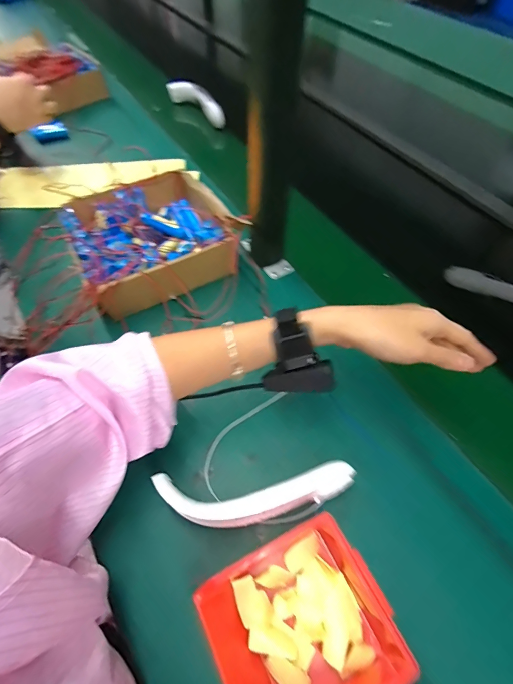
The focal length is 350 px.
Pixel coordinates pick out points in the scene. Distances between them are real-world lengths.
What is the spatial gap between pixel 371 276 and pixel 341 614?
45.1cm

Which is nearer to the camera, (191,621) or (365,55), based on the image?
(191,621)

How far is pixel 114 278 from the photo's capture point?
17.82 inches

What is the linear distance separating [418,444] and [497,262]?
0.880 m

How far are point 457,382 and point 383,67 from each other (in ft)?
4.295

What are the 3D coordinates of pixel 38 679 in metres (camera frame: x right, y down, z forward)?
(-0.117, 0.181, 0.190)

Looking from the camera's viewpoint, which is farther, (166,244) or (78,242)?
(166,244)

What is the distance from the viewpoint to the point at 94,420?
28.9cm

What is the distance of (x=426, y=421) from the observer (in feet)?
1.369

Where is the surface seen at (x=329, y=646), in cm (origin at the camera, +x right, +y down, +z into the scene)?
(6.1, 25.6, 29.8)

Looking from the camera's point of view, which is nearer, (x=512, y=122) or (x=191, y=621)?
(x=191, y=621)

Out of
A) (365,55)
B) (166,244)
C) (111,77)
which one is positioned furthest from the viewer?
(365,55)

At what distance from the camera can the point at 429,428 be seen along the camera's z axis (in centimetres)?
41.3

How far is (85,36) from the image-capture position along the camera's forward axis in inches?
61.82

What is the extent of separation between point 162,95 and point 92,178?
393 millimetres

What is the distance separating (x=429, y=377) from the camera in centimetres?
53.2

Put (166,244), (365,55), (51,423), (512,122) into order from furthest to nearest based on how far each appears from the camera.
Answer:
1. (365,55)
2. (512,122)
3. (166,244)
4. (51,423)

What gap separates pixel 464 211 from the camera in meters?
1.045

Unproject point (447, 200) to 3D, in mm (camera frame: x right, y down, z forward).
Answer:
(578, -428, 1070)

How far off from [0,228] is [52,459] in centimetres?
62.3

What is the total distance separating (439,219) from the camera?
3.636 ft

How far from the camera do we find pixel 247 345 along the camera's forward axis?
32.1cm

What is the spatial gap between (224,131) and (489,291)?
0.689m
